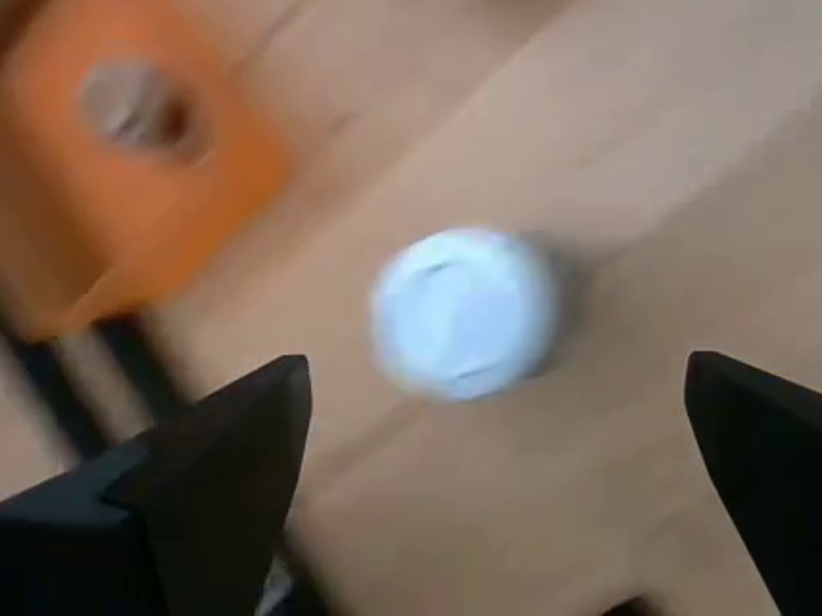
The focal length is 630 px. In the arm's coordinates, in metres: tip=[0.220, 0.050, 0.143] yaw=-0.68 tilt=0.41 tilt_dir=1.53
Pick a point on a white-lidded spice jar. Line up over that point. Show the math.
White-lidded spice jar: at (463, 311)
Spot straight below the gripper: (521, 348)
Offset right in the image ≈ -0.015 m
Offset up in the image ≈ 0.009 m
Image right, in the arm's axes = (cos(yaw), sin(yaw)) = (cos(-0.68), sin(-0.68)) = (0.778, -0.629)
Image up, in the arm's axes = (-sin(yaw), cos(yaw)) = (0.629, 0.778)
Move = offset right × image right + offset up × image up = -0.015 × (0.778, -0.629) + 0.009 × (0.629, 0.778) = (-0.006, 0.016) m
Target = tip + move = (0.220, 0.050) + (-0.006, 0.016) = (0.214, 0.066) m
Distance to move = √((-0.006)² + 0.016²) = 0.017 m
Lined up before moving (within 0.02 m)? 0.017 < 0.02, so yes
